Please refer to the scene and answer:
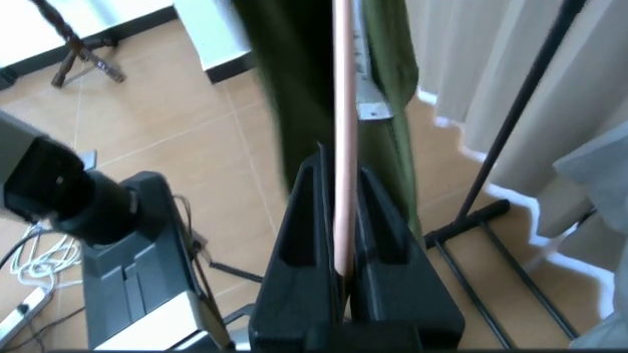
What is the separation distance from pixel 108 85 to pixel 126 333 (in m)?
2.123

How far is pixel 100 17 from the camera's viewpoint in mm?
2174

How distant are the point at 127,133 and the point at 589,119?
193.7 centimetres

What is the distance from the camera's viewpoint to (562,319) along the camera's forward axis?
3.004ft

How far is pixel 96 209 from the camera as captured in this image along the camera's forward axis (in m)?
0.400

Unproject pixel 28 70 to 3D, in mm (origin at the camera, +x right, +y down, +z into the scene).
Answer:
(-2044, -759, 2286)

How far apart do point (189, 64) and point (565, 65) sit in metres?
1.866

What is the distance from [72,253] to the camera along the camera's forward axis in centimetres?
131.7

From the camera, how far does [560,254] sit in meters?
1.009

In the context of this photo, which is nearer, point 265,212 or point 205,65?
point 265,212

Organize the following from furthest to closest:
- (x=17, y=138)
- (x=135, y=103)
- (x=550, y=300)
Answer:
(x=135, y=103)
(x=550, y=300)
(x=17, y=138)

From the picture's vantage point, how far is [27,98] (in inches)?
85.99

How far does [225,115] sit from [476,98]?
1.152 meters

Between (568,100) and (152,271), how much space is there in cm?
96.2

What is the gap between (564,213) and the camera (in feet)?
3.009

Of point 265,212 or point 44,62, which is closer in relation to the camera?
point 265,212

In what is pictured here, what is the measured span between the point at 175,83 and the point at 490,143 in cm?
167.9

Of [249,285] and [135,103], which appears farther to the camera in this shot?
[135,103]

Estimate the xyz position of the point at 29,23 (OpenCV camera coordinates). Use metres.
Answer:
(-1.835, -0.989, 2.063)

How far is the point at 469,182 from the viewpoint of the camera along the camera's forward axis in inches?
48.40

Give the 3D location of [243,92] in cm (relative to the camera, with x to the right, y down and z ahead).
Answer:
(-37.6, -44.4, 173.1)

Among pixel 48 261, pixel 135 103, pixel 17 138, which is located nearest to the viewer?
pixel 17 138

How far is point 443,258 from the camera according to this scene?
1.077 m
